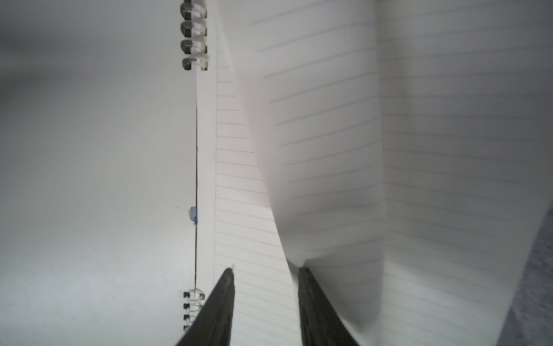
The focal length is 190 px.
Question: Pick the nearer of point 117,182 and point 239,258.
Answer: point 239,258

Question: Pick the nearer of point 144,307 and point 452,286.
Answer: point 452,286

Question: Pick the nearer of point 182,297 and point 410,82.
Answer: point 410,82

Question: How far is point 112,199 from where the picture was taken? Roughly is fine.
Answer: 181 mm

